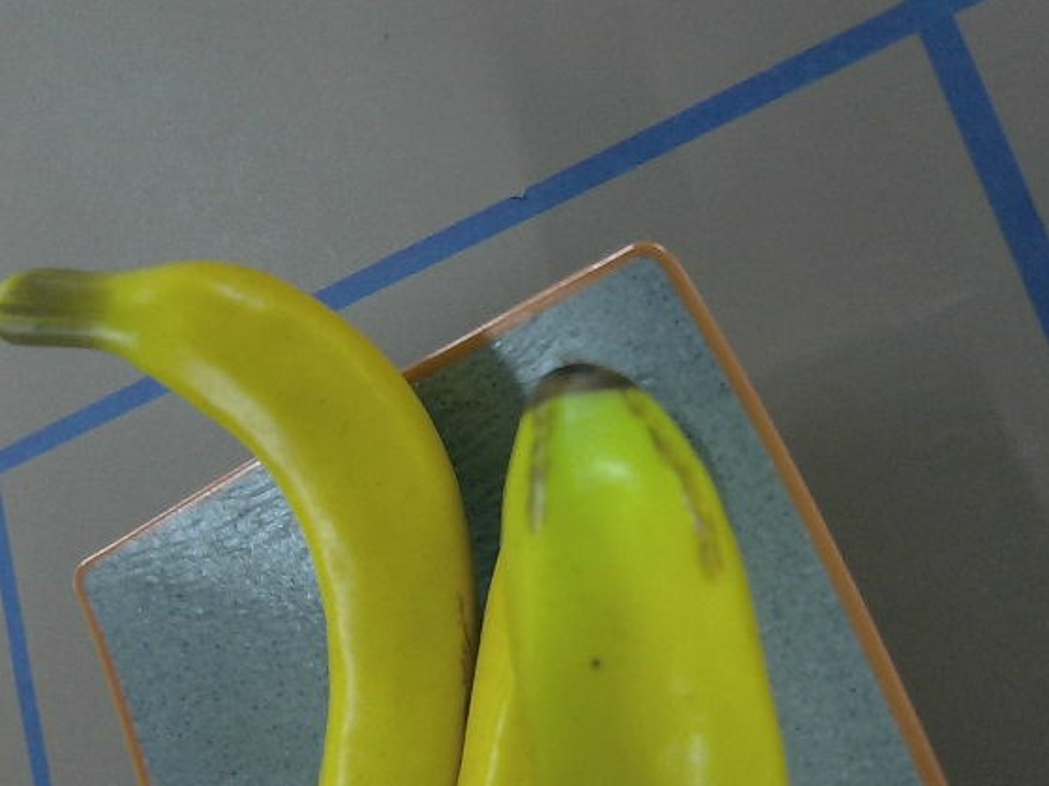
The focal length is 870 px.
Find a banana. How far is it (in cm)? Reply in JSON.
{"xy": [640, 670], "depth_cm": 13.6}
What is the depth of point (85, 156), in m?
0.369
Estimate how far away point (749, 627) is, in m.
0.150
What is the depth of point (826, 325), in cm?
25.3
